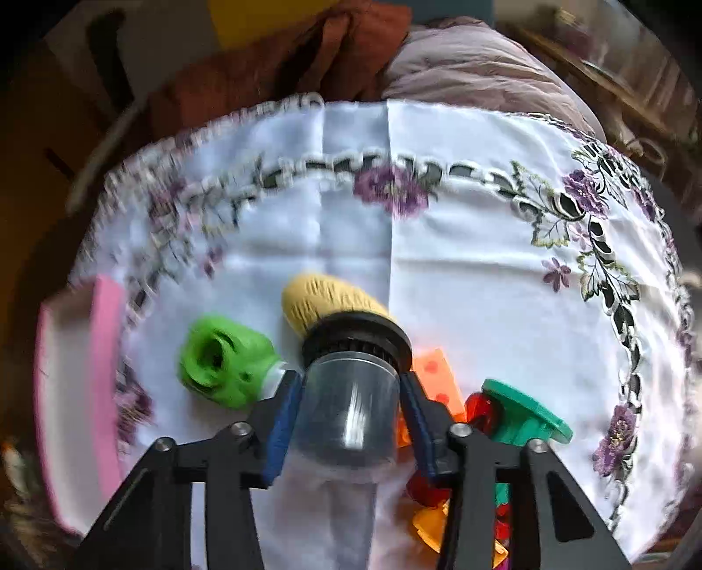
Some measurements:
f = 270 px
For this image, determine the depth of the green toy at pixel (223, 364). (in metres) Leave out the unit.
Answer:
0.127
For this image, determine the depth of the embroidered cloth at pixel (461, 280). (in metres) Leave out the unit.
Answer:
0.168
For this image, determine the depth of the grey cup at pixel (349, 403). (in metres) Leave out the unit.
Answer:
0.096
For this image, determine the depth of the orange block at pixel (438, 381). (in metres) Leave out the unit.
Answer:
0.133
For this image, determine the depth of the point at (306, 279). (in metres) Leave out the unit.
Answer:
0.154
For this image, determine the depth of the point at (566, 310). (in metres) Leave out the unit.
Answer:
0.153
